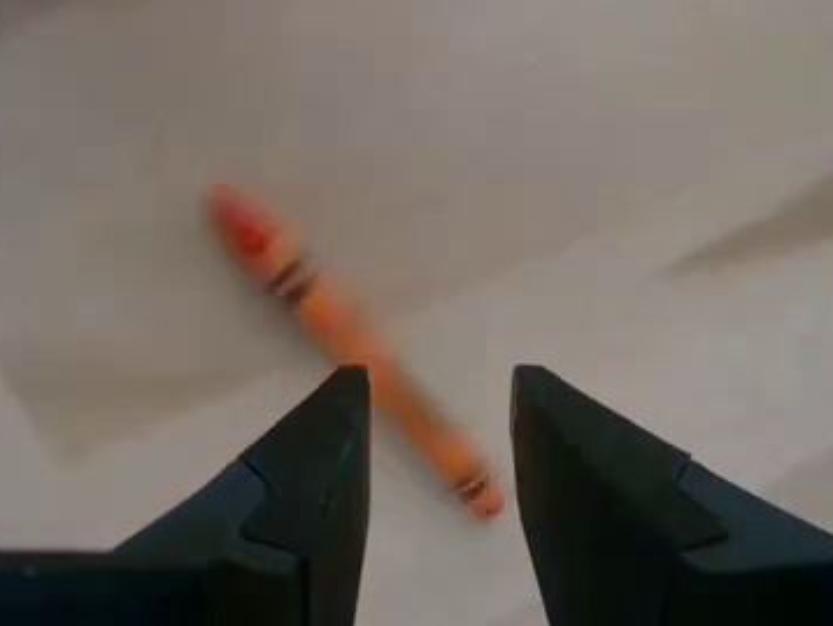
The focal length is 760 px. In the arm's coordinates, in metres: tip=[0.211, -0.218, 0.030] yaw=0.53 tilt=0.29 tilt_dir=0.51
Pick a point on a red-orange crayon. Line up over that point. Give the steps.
Red-orange crayon: pixel (259, 240)
Where the gripper would land: (371, 301)
Gap right in the image ≈ -0.021 m
Gap up in the image ≈ 0.015 m
Image right, in the arm's axes = (cos(yaw), sin(yaw)) = (cos(0.53), sin(0.53)) = (0.863, 0.506)
Image up, in the arm's axes = (-sin(yaw), cos(yaw)) = (-0.506, 0.863)
Move = gap right × image right + gap up × image up = -0.021 × (0.863, 0.506) + 0.015 × (-0.506, 0.863) = (-0.026, 0.002) m
New position = tip + move = (0.211, -0.218) + (-0.026, 0.002) = (0.185, -0.216) m
Distance to move = √((-0.026)² + 0.002²) = 0.026 m
Already lined up (within 0.02 m)? 0.026 ≥ 0.02, so no
